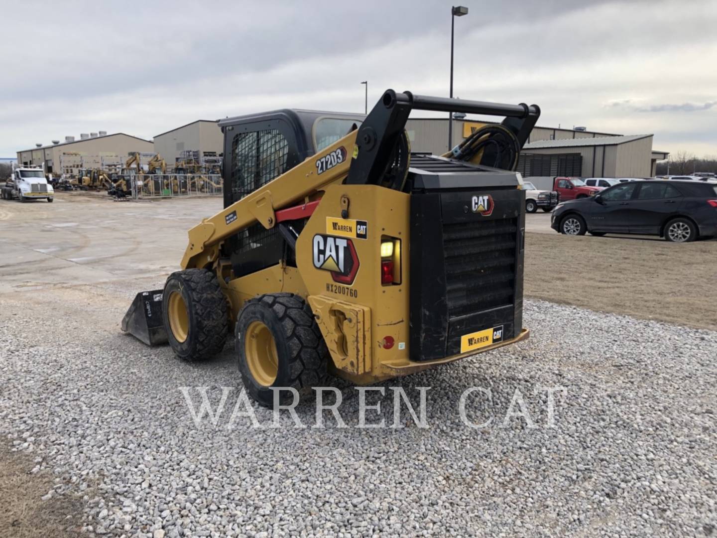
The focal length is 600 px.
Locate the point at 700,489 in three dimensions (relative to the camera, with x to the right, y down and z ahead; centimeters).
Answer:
(197, 127, 345)

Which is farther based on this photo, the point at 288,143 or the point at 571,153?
the point at 571,153

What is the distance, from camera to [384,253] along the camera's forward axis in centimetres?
378

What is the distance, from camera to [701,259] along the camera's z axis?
11.8 m

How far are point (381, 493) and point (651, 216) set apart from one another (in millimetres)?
13565

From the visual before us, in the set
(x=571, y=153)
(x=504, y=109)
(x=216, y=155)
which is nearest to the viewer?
(x=504, y=109)

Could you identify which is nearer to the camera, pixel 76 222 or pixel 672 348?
pixel 672 348

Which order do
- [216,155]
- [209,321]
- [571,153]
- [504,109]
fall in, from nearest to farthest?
[504,109]
[209,321]
[571,153]
[216,155]

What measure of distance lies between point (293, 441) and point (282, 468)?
36 cm

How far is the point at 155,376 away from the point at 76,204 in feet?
113

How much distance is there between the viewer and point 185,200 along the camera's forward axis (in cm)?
4122

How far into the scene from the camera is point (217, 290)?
5.46 metres

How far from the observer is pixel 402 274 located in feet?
12.6

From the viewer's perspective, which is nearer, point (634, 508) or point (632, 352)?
point (634, 508)

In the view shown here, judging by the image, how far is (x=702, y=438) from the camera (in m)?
4.07

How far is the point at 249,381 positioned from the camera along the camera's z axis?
4.60 metres

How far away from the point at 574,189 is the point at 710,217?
42.8ft

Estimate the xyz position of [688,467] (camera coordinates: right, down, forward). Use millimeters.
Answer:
(2043, 1224, 3697)

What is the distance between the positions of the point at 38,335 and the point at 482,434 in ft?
16.9

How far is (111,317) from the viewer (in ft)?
25.0

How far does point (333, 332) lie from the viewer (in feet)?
13.2

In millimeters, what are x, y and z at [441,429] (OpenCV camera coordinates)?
(591, 1134, 4234)

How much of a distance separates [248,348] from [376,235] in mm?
1543
